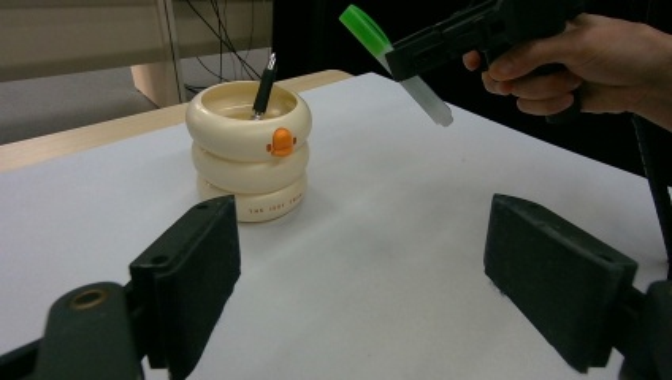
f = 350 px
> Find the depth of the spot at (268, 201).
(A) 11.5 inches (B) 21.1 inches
(A) 11.5 inches
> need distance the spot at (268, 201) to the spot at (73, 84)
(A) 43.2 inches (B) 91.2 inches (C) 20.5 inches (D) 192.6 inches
(B) 91.2 inches
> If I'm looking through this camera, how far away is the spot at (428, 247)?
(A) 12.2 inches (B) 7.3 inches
(A) 12.2 inches
